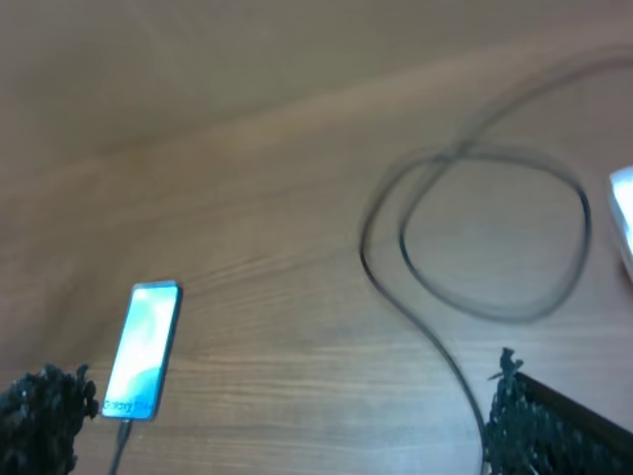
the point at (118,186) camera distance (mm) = 682
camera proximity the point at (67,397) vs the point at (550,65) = point at (67,397)
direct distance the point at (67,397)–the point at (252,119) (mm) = 603
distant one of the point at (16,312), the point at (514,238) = point at (16,312)
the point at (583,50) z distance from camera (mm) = 507
